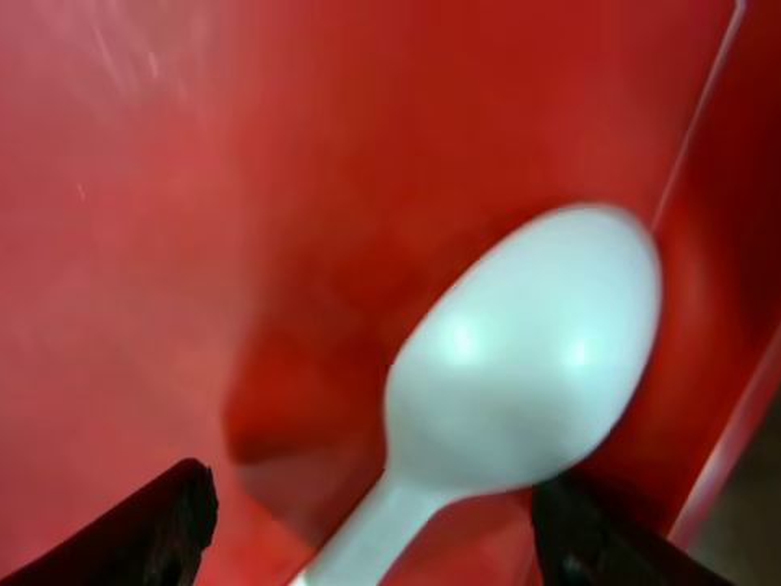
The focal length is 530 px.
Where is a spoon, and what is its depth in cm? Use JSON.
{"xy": [523, 358], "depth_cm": 7.6}
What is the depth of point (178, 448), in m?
0.105
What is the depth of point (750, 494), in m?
0.093
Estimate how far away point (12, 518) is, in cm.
12.0
